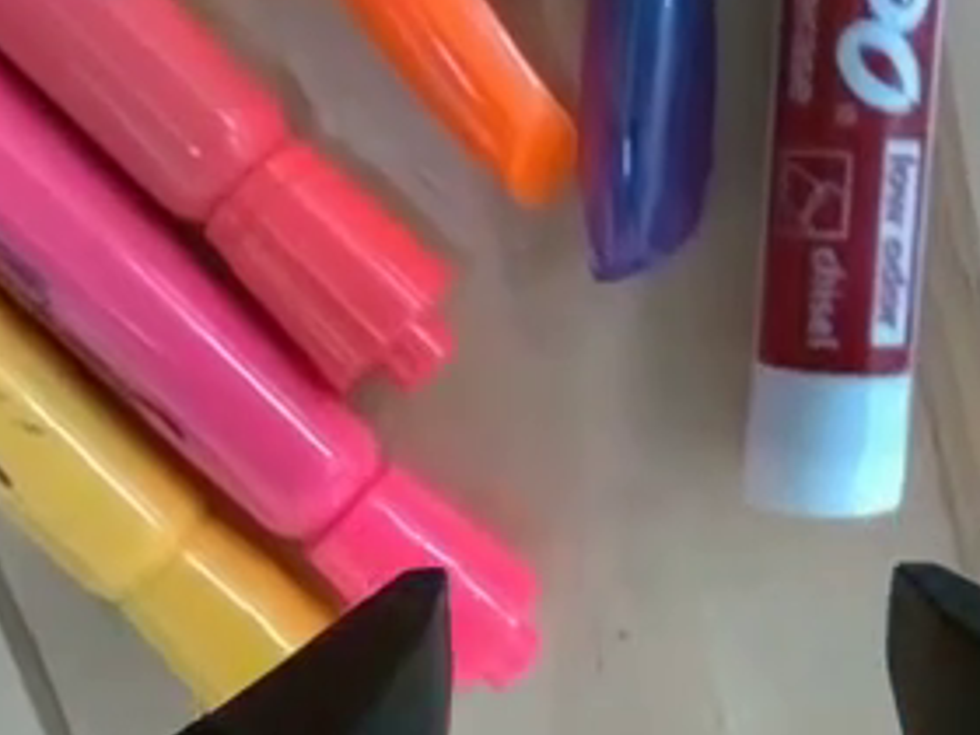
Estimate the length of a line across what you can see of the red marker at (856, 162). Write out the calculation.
Physical size ≈ 1.6 cm
Endpoints: (773, 156), (926, 167)
Size in the image = √((926 − 773)² + (167 − 156)²) = 153 px
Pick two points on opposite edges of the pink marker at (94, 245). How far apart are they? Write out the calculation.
Physical size ≈ 1.6 cm
Endpoints: (35, 311), (137, 200)
Size in the image = √((137 − 35)² + (311 − 200)²) = 151 px
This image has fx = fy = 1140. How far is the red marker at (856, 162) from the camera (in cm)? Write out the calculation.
Depth = focal length × physical size ÷ size in the image = 1140 × 1.6 ÷ 153 = 11.9 cm
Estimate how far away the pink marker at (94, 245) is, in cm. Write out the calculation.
Depth = focal length × physical size ÷ size in the image = 1140 × 1.6 ÷ 151 = 12.1 cm
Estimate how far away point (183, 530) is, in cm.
12.8
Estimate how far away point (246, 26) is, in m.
0.127
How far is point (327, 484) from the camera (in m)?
0.126
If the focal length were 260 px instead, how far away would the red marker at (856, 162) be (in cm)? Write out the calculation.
Depth = focal length × physical size ÷ size in the image = 260 × 1.6 ÷ 153 = 2.7 cm
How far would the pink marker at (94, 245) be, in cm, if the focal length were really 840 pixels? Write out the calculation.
Depth = focal length × physical size ÷ size in the image = 840 × 1.6 ÷ 151 = 8.9 cm
